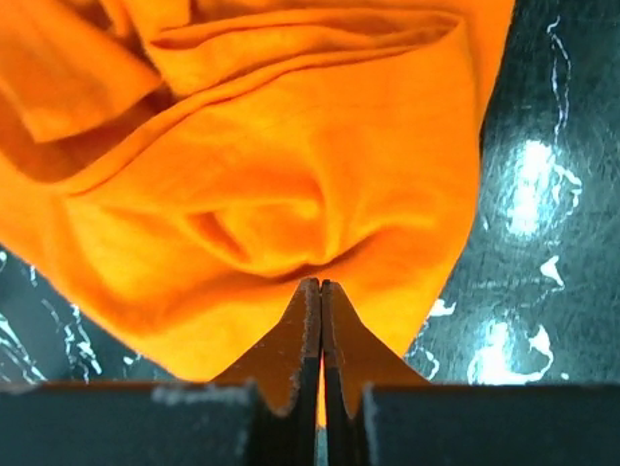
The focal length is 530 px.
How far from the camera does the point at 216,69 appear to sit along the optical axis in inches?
5.97

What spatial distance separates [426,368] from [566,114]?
12.2 cm

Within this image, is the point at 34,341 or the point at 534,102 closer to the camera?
the point at 534,102

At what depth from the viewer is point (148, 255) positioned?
0.219 metres

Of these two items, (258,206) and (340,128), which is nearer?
(340,128)

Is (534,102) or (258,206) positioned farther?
(258,206)

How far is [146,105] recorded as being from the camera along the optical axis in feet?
0.559

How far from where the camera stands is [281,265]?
0.190 m

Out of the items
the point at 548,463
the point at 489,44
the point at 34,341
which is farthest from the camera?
the point at 34,341

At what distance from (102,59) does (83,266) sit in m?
0.107

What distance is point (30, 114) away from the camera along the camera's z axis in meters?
0.159

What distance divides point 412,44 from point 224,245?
0.099m

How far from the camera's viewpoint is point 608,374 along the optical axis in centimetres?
18.9

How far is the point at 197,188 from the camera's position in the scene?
17.1cm

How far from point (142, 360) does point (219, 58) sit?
0.209 meters

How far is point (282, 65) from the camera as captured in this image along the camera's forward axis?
0.147m

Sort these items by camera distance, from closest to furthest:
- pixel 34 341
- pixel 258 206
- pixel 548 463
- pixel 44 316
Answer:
pixel 548 463 → pixel 258 206 → pixel 44 316 → pixel 34 341

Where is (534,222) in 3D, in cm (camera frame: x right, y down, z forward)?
(7.2, -0.3, 16.6)

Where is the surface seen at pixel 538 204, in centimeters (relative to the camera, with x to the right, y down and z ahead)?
(7.2, -0.9, 16.2)

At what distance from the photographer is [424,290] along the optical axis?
173mm

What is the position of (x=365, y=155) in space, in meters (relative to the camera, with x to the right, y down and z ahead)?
(0.017, -0.024, 0.161)

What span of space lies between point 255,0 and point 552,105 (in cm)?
8.8

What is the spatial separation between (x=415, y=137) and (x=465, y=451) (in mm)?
128
